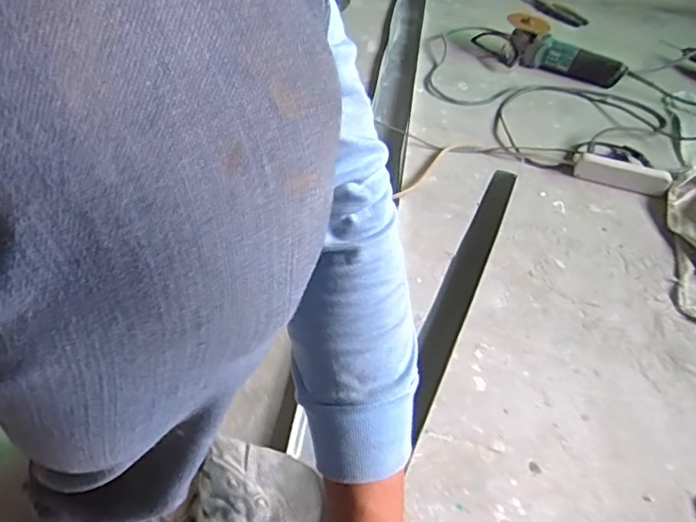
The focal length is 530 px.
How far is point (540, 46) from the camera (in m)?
1.183
